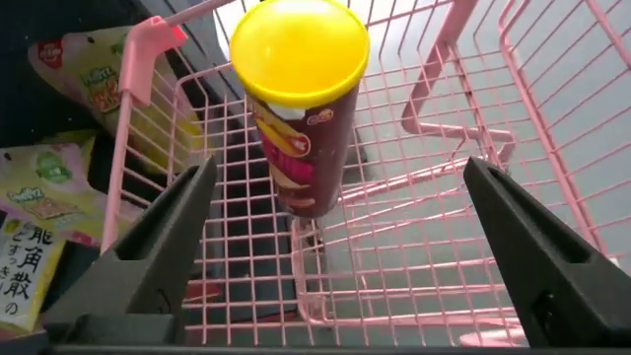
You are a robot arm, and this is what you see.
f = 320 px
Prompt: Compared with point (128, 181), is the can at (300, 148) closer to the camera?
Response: Yes.

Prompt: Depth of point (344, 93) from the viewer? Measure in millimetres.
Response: About 161 millimetres.

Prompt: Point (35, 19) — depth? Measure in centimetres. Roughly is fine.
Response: About 36 centimetres.

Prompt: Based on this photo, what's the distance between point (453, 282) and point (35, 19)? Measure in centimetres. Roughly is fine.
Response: About 90 centimetres.

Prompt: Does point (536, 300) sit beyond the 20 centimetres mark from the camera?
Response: No.

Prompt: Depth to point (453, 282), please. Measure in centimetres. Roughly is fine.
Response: About 80 centimetres.

